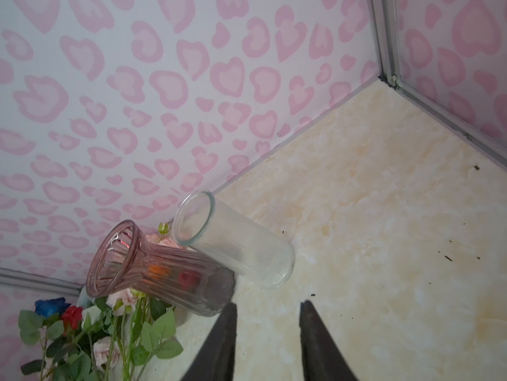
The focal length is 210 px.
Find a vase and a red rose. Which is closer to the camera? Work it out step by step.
Vase: at (178, 275), depth: about 33.0 cm
Red rose: at (73, 315), depth: about 51.6 cm
Comparison: 33.0 < 51.6
Closer to the camera: vase
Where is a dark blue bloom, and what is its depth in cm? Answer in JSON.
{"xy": [47, 307], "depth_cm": 49.8}
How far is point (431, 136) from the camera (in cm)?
34.4
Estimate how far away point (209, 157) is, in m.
0.551
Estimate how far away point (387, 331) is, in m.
0.263
